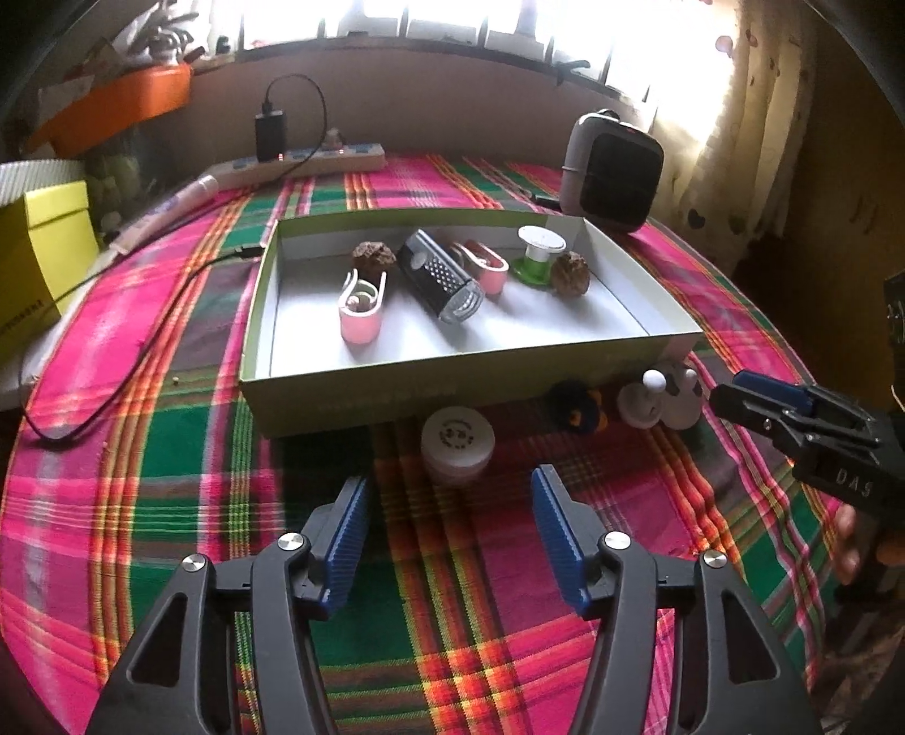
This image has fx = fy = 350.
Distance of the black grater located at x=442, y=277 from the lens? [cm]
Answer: Approximately 18.2 cm.
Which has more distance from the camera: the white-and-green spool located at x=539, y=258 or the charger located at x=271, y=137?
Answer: The charger.
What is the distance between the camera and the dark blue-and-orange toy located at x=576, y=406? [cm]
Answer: Approximately 14.9 cm.
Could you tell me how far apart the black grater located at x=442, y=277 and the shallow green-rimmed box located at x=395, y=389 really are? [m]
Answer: Approximately 0.082 m.
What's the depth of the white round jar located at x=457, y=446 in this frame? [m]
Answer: Approximately 0.123 m.
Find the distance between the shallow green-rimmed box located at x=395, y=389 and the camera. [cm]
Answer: Approximately 12.8 cm.
